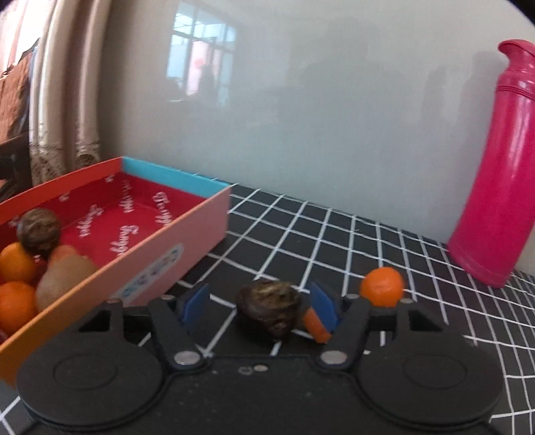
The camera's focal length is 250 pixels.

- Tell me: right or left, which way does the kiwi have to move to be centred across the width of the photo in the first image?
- Right.
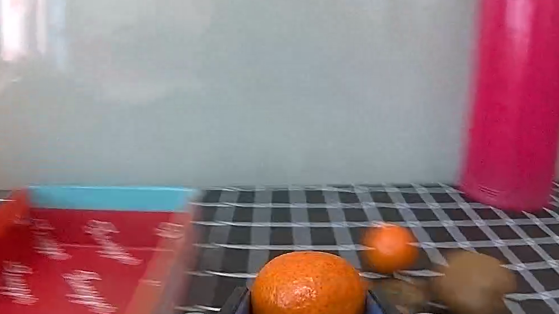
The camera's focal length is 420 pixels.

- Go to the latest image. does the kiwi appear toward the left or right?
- Right.
